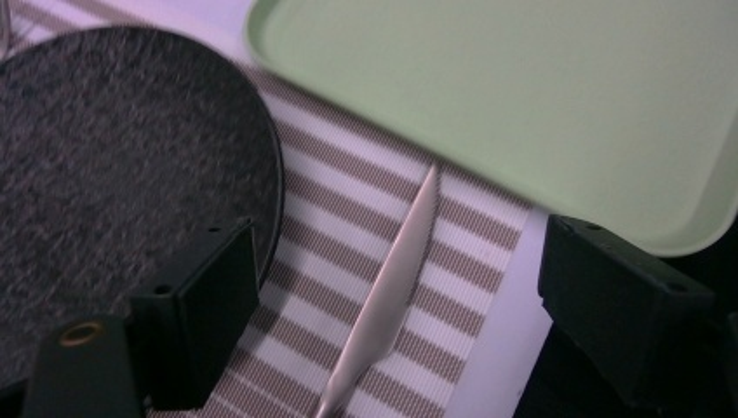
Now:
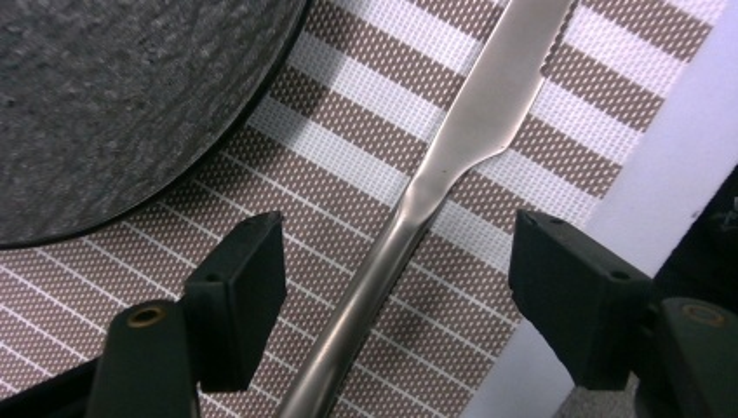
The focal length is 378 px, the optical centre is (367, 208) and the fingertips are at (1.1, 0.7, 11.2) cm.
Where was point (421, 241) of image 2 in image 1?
out of view
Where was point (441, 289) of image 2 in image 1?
out of view
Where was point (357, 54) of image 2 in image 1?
[297, 293]
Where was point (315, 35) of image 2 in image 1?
[272, 282]
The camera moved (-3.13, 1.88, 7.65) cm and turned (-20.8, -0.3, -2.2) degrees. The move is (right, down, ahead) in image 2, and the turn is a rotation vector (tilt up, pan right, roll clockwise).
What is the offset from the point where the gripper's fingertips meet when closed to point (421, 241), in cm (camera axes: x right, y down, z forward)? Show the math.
Same point in image 1: out of view, so can't triangulate
Depth ≈ 12.1 cm
Right of the camera = (x - centre x) × depth / focal length = (421 - 367) × 12.1 / 378 = 1.7 cm
Down from the camera = (y - centre y) × depth / focal length = (241 - 208) × 12.1 / 378 = 1.1 cm
Offset = (right, down, depth) - fingertips = (1.7, 1.1, 12.1) - (1.1, 0.7, 11.2) = (0.6, 0.4, 0.9) cm
Between the fingers? maybe
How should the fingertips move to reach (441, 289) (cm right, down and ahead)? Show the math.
Same point in image 1: out of view, so can't triangulate
Depth ≈ 12.1 cm
Right of the camera = (x - centre x) × depth / focal length = (441 - 367) × 12.1 / 378 = 2.4 cm
Down from the camera = (y - centre y) × depth / focal length = (289 - 208) × 12.1 / 378 = 2.6 cm
Offset = (right, down, depth) - fingertips = (2.4, 2.6, 12.1) - (1.1, 0.7, 11.2) = (1.3, 1.9, 0.9) cm
Between the fingers? no
